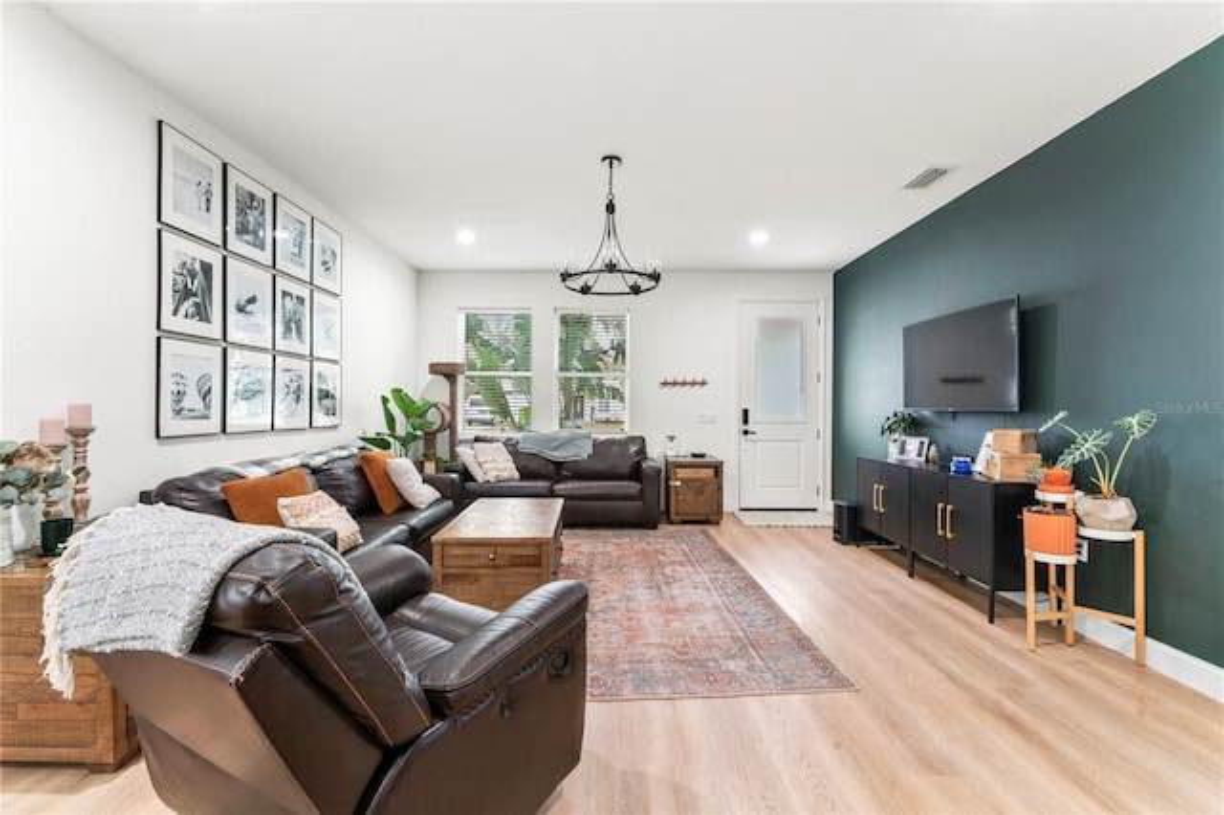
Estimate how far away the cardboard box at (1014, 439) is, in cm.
324.8
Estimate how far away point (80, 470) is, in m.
2.207
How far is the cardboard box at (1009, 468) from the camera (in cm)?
319.9
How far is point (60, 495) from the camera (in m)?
2.068
